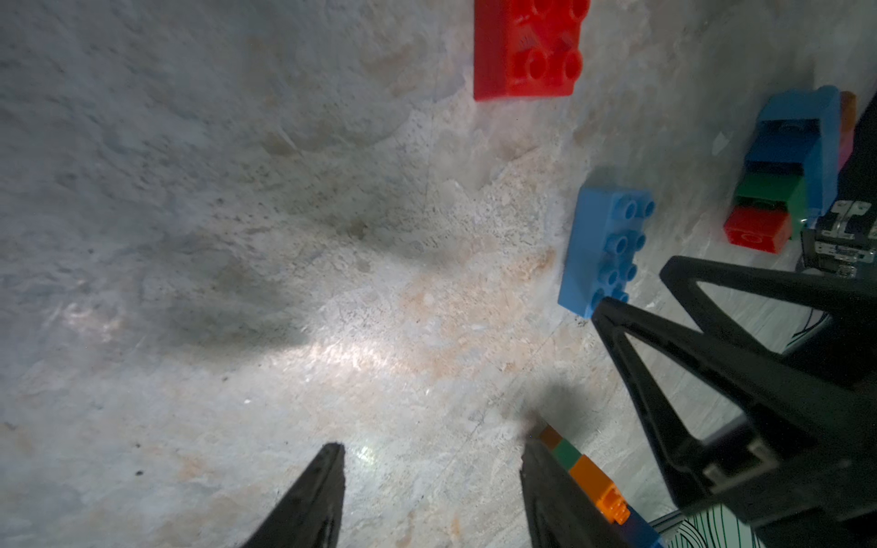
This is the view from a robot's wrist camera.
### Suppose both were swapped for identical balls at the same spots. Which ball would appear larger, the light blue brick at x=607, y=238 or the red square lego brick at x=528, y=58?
the red square lego brick

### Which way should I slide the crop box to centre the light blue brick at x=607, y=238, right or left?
right

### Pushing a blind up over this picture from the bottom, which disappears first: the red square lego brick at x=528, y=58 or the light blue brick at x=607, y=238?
the light blue brick

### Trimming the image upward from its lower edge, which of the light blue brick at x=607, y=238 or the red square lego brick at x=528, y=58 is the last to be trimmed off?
the red square lego brick

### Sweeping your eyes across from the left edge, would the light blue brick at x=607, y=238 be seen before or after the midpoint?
after

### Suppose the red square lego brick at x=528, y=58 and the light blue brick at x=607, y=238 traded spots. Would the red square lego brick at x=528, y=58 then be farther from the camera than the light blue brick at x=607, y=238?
yes

